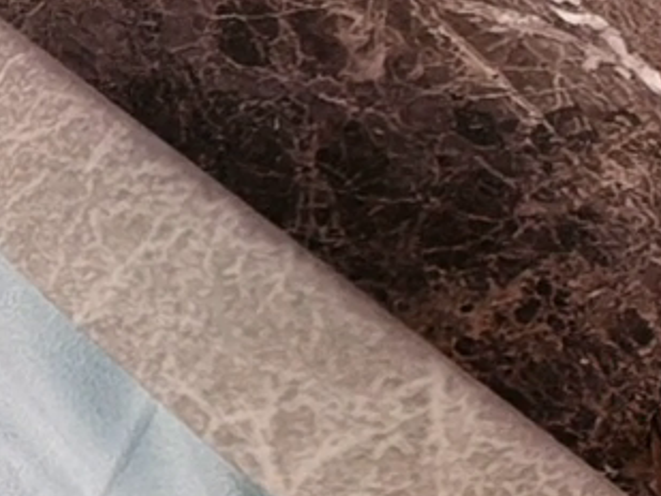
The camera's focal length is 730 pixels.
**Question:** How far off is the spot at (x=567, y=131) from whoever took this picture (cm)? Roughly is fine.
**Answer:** It's about 15 cm away.

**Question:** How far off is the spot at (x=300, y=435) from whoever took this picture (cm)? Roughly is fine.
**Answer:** It's about 6 cm away.

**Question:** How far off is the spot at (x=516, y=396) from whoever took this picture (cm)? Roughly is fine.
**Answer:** It's about 13 cm away.

